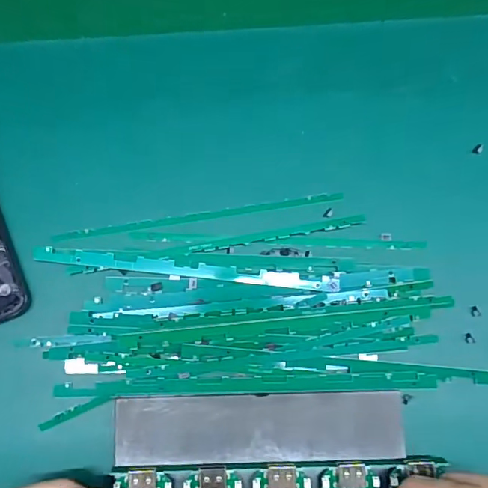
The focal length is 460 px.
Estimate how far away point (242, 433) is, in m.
0.23
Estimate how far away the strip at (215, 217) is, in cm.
26.6
